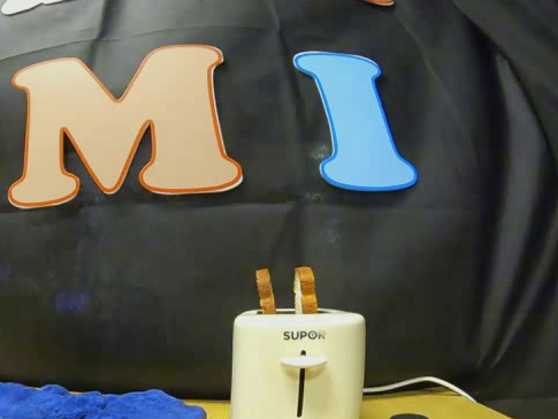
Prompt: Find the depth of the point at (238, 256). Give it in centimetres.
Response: Close to 54.9 cm.

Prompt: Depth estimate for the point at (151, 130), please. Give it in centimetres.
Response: I'd estimate 56.0 cm.

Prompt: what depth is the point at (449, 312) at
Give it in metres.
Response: It's roughly 0.567 m from the lens.

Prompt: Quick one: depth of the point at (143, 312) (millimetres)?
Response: Approximately 511 mm.

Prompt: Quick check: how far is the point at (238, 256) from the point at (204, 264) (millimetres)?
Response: Best guess: 54 mm.

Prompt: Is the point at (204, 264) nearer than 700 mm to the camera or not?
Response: Yep

